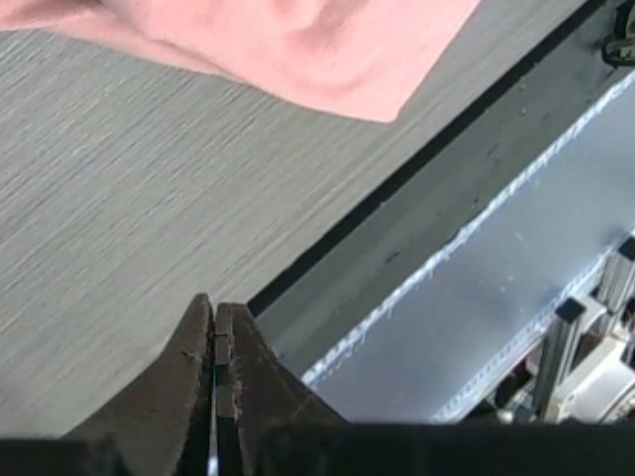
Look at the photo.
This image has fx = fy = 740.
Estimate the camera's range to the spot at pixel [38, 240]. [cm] 27.2 cm.
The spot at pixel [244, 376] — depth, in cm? 9.8 cm.
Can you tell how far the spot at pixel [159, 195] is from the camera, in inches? 12.0 in.
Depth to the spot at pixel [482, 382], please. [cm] 90.3 cm.
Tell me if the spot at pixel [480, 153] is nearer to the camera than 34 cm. No.
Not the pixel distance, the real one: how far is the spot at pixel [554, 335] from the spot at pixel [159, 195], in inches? 30.6 in.
